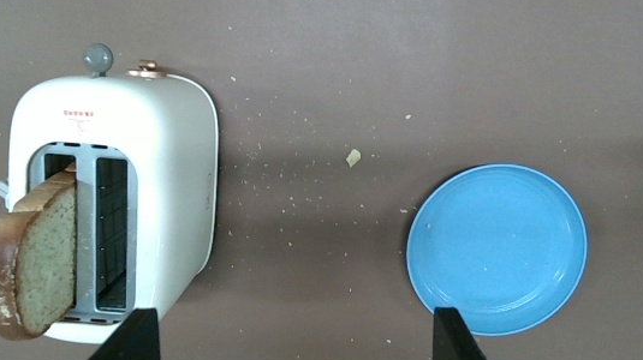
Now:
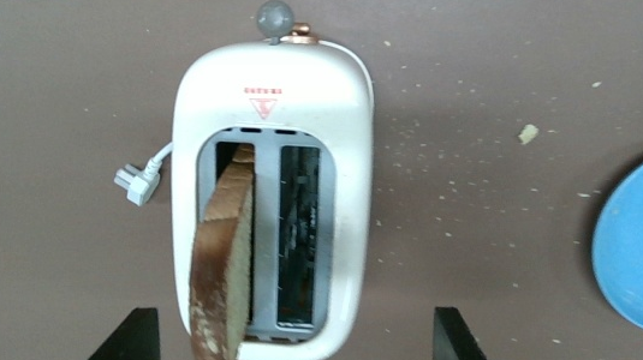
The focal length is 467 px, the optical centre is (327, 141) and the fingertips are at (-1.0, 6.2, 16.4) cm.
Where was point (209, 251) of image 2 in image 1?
[4, 234]
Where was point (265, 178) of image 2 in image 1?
[84, 183]
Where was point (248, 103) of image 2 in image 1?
[67, 123]
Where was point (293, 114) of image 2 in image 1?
[103, 132]
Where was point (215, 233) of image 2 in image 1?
[13, 221]
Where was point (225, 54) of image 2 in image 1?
[53, 84]
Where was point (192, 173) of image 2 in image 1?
[24, 178]
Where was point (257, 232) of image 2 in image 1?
[79, 228]
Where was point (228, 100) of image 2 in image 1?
[52, 120]
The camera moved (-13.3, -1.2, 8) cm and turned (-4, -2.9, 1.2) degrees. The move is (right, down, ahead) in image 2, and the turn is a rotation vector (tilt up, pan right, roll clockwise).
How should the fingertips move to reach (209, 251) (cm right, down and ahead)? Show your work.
Same point in image 1: (4, 234)
Lens distortion: small
With the camera's turn undone = (4, 234) rotated by (4, 2.9, -1.2) degrees = (43, 204)
Parallax in x = 43 − 209 = -166 px
Pixels from centre = 43 − 327 = -284 px
Depth = (focal length × move right − pixels from centre × move ahead) / parallax = (467 × (-13.3) − (-284) × 8) / (-166) = (-6211.1 − (-2272)) / (-166) = -3939.1 / (-166) = 23.7 cm
Right of the camera = (x − centre x) × depth / focal length = (209 − 327) × 23.7 / 467 = -6.0 cm
Down from the camera = (y − centre y) × depth / focal length = (251 − 141) × 23.7 / 467 = 5.6 cm
Offset = (right, down, depth) − fingertips = (-6.0, 5.6, 23.7) − (-1.0, 6.2, 16.4) = (-5.0, -0.6, 7.3) cm
Would closing now pinch that exact spot? no
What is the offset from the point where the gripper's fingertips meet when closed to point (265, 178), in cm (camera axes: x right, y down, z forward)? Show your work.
Same point in image 1: (84, 183)
Lens distortion: small
With the camera's turn undone = (84, 183) rotated by (4, 2.9, -1.2) degrees = (115, 154)
Parallax in x = 115 − 265 = -150 px
Pixels from centre = 115 − 327 = -212 px
Depth = (focal length × move right − pixels from centre × move ahead) / parallax = (467 × (-13.3) − (-212) × 8) / (-150) = (-6211.1 − (-1696)) / (-150) = -4515.1 / (-150) = 30.1 cm
Right of the camera = (x − centre x) × depth / focal length = (265 − 327) × 30.1 / 467 = -4.0 cm
Down from the camera = (y − centre y) × depth / focal length = (178 − 141) × 30.1 / 467 = 2.4 cm
Offset = (right, down, depth) − fingertips = (-4.0, 2.4, 30.1) − (-1.0, 6.2, 16.4) = (-3.0, -3.8, 13.7) cm
Would closing now pinch that exact spot? no
